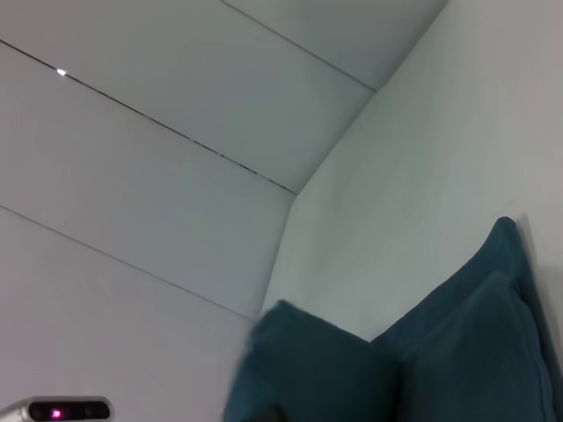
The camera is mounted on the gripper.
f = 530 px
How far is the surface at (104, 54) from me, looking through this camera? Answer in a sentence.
The camera is 1.151 metres from the surface at (104, 54).
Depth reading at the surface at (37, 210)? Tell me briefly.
1.051 metres, roughly.
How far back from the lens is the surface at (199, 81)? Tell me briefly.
Approximately 1.151 metres.
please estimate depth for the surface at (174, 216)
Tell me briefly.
1.173 metres from the camera.
